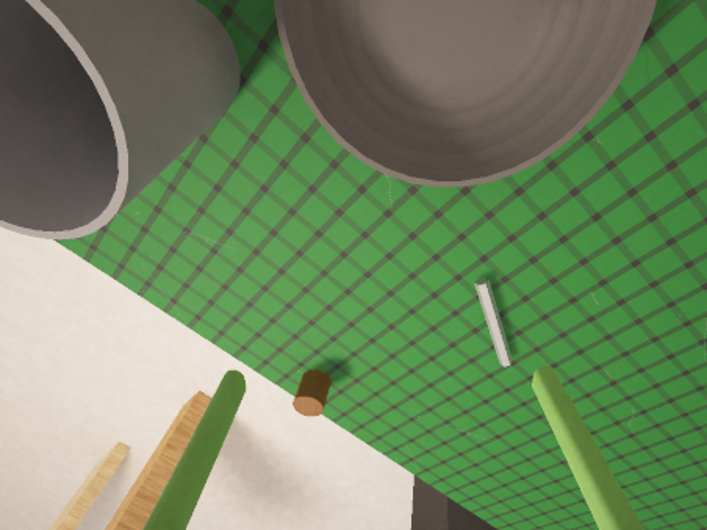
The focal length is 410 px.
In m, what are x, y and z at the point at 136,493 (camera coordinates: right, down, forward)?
(-0.661, 0.709, 1.300)

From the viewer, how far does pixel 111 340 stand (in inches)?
61.54

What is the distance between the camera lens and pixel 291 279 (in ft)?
0.927

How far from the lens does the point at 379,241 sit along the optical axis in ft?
0.836

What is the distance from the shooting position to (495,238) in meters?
0.240

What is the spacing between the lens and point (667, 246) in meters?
0.222

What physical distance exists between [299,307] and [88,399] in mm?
1919

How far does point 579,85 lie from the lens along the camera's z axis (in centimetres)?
17.1

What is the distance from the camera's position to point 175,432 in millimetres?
1485

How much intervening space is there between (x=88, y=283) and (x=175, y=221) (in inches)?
54.23

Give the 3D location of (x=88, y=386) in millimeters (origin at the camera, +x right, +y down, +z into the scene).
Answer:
(-1067, 503, 1749)

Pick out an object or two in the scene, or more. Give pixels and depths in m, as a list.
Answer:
- bowl [462,27]: 0.185 m
- cup [25,89]: 0.174 m
- cylinder [312,393]: 0.307 m

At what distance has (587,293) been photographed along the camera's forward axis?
247 mm
